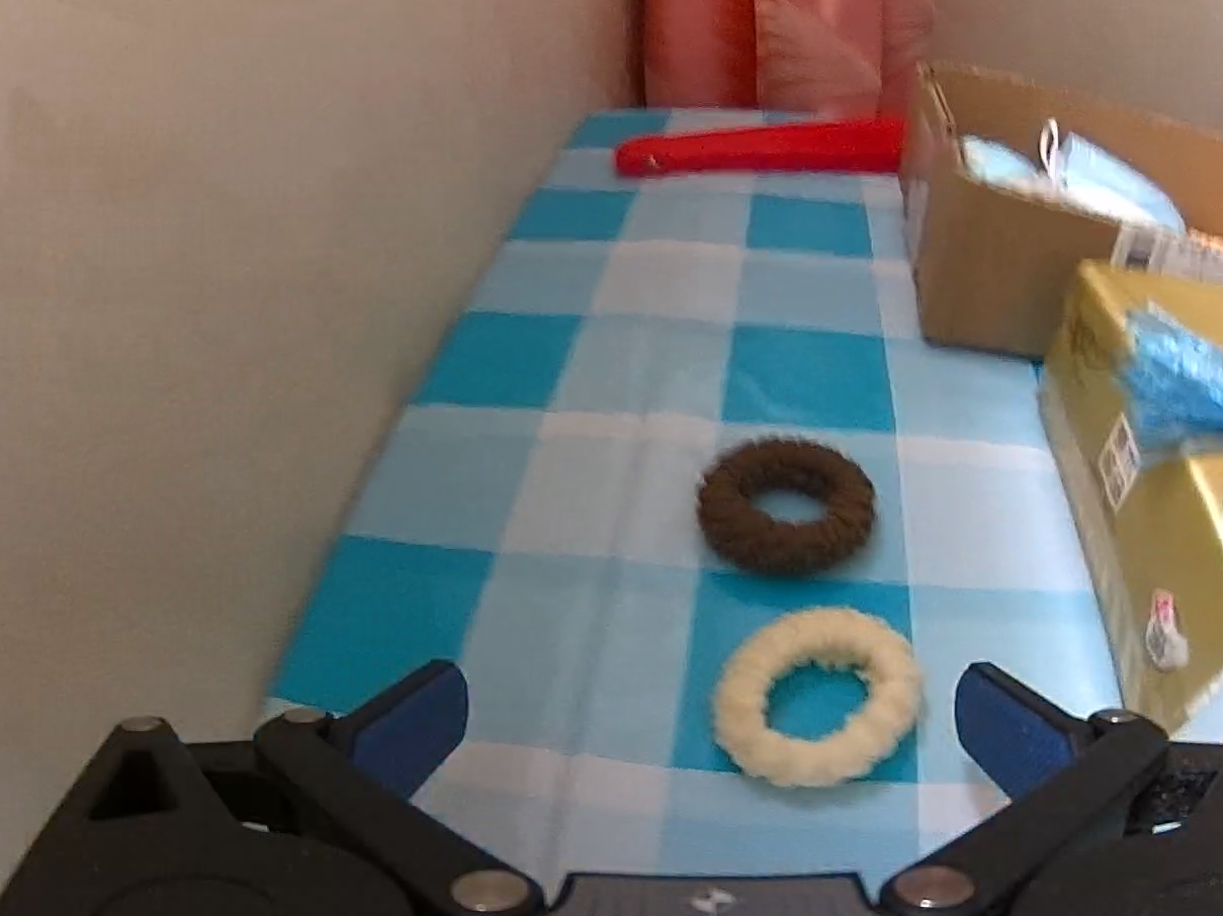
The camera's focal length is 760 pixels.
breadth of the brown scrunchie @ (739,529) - 4.7 cm
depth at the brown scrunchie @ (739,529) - 19.1 cm
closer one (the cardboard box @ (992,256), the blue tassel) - the blue tassel
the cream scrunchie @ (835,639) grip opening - 4.6 cm
